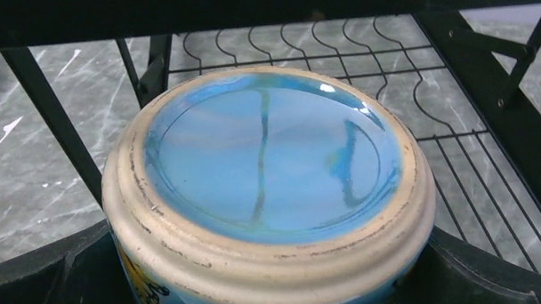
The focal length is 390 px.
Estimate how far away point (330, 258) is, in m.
0.076
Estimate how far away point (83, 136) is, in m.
0.356
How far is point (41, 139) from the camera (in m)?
0.353
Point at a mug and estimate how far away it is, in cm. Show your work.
Location: (269, 188)
Edge pixels: (109, 221), (432, 221)
Apparent size = 432 - 109 = 323 px
Real size ~ 7.3 cm
Depth = focal length * real size / apparent size = 390 * 7.3 / 323 = 8.8 cm
